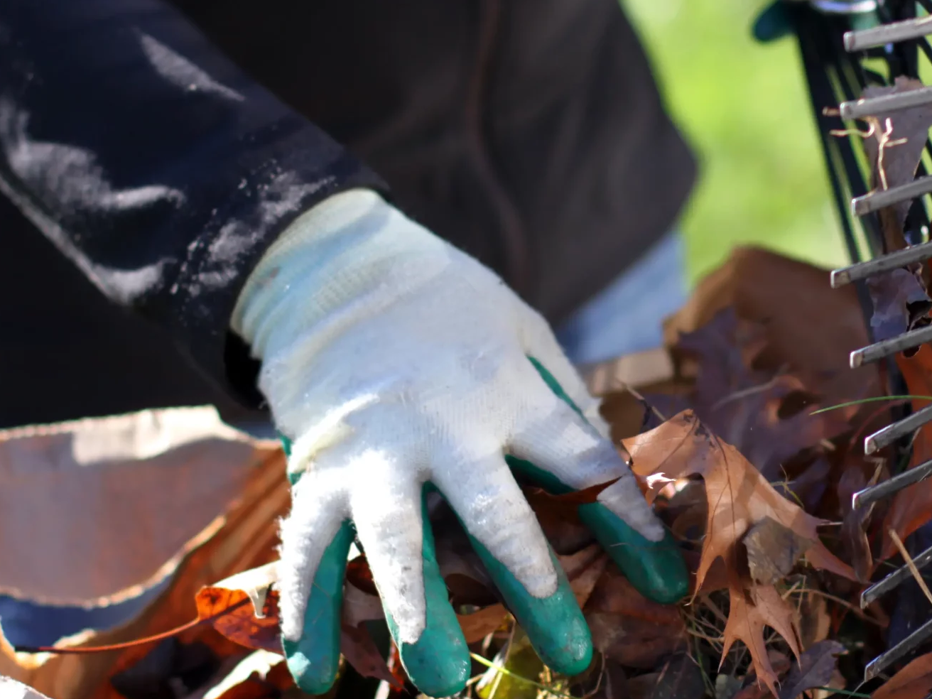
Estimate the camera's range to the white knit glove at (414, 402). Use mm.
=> 765
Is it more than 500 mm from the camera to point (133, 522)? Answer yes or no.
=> Yes.
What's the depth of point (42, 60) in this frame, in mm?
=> 801
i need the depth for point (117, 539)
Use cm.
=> 89.1
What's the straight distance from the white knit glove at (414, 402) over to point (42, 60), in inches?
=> 7.2
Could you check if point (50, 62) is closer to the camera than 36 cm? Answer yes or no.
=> No.
